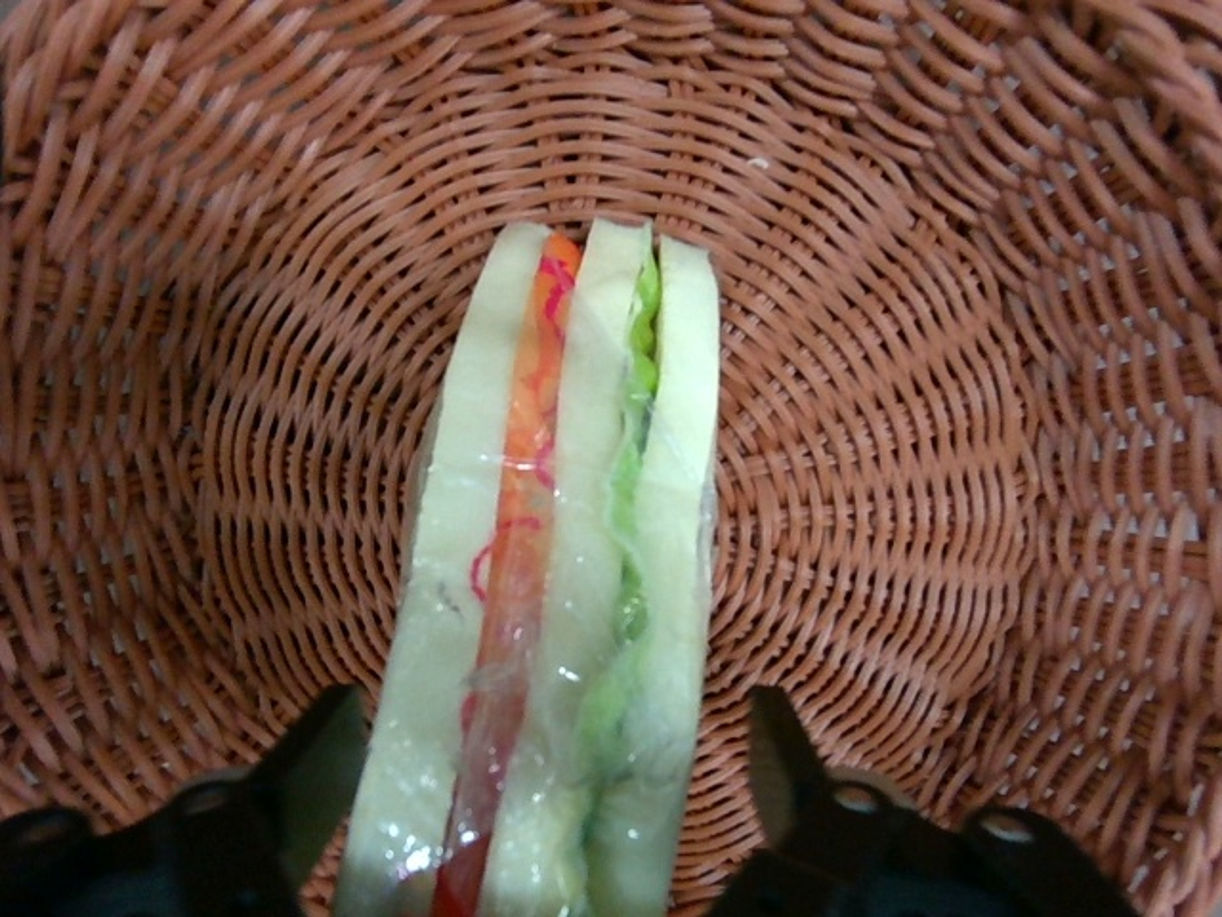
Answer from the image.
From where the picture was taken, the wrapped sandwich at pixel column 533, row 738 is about 4.2 inches away.
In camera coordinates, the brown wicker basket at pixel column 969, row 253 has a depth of 6.8 inches.
